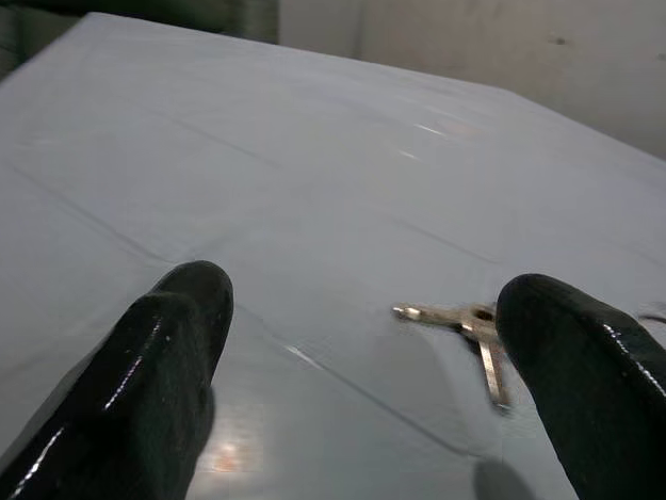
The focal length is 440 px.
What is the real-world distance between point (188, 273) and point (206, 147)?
0.608 ft

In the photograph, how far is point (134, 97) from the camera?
31.6cm

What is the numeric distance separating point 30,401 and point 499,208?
25.8 cm

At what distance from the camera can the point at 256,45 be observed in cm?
63.9

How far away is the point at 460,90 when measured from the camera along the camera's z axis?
778 mm

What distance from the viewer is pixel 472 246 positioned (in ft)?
0.715

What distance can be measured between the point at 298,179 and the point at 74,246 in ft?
0.415

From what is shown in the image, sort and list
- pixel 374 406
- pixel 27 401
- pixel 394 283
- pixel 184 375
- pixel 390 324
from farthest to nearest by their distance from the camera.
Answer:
pixel 394 283 > pixel 390 324 > pixel 374 406 > pixel 27 401 > pixel 184 375

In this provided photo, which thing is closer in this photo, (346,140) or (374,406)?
(374,406)

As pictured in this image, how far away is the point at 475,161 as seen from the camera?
36.4 centimetres

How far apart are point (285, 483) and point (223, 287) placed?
0.045 meters

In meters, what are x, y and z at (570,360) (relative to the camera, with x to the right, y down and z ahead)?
(0.042, 0.020, 0.075)

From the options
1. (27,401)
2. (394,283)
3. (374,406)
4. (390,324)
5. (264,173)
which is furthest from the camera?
(264,173)

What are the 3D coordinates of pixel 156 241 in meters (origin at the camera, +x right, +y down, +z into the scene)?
(-0.066, -0.003, 0.161)

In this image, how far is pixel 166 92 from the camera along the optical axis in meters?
0.345

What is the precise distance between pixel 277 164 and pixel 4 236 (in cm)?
14.6

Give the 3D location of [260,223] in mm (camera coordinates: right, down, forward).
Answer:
(-32, -12, 191)

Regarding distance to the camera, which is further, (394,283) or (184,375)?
(394,283)

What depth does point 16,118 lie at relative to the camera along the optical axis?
0.234 m

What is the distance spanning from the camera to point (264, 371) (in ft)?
0.387

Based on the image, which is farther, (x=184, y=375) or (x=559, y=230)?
(x=559, y=230)

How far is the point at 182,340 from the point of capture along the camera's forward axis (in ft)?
0.231

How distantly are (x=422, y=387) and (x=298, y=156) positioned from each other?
19.1 cm
